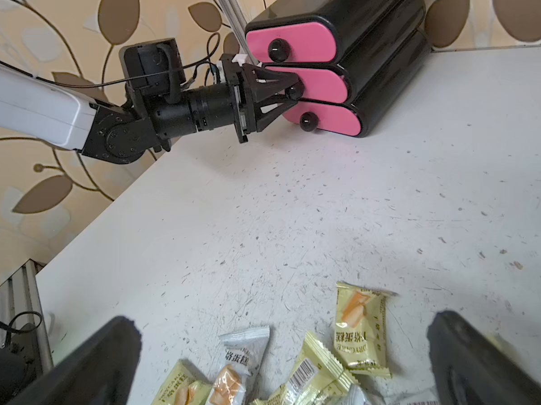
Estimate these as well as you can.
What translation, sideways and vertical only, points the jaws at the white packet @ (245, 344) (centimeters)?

3.3 to the left / 20.6 down

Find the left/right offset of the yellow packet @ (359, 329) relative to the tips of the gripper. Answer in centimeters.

7.0 to the right

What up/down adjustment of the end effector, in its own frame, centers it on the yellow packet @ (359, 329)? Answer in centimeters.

14.8 down

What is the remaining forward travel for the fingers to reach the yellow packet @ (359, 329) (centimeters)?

11.1

